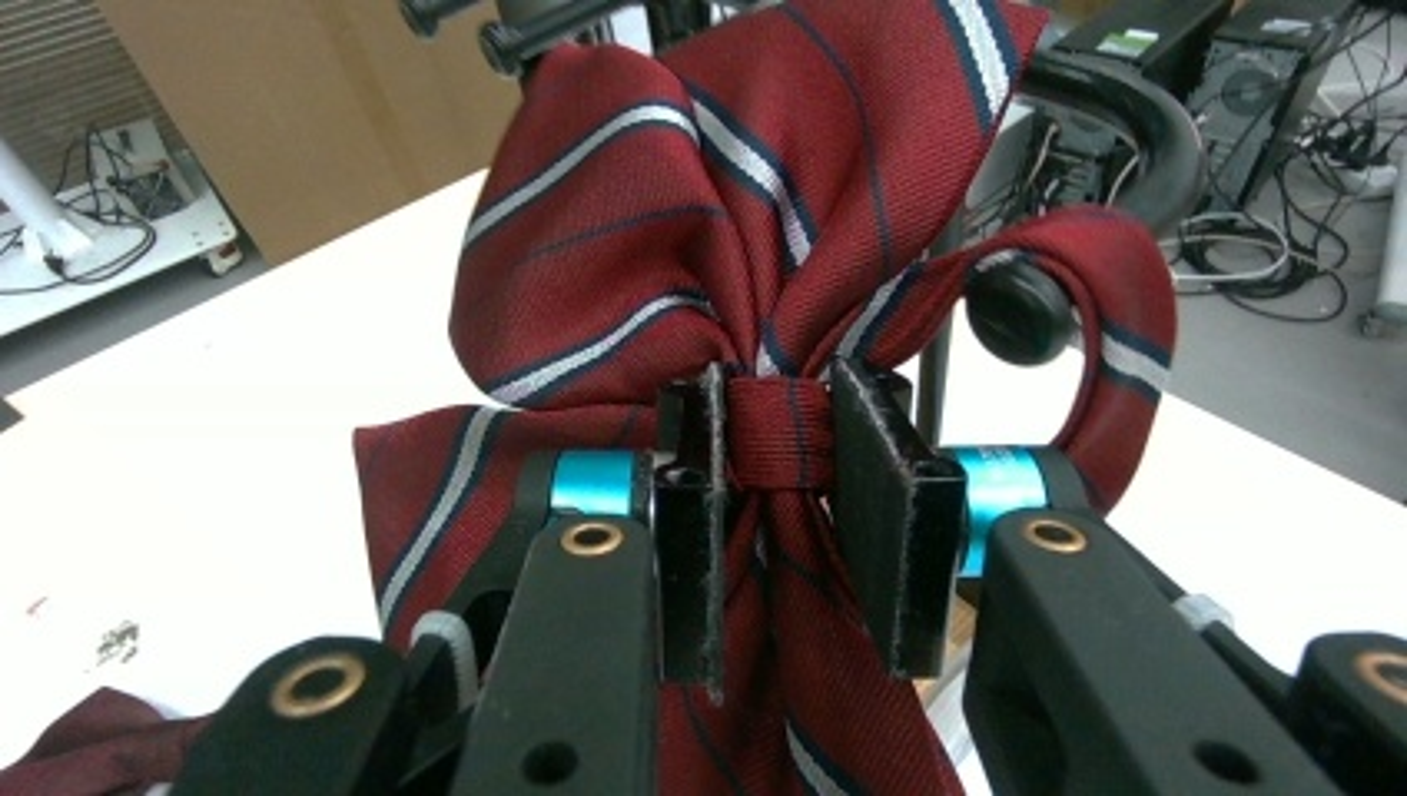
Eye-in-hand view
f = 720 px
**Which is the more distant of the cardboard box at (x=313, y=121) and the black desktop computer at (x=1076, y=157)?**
the cardboard box

